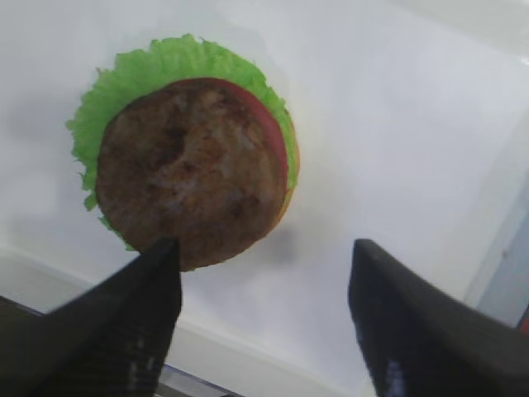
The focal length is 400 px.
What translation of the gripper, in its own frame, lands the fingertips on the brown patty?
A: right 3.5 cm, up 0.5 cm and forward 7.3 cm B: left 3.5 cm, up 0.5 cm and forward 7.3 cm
B

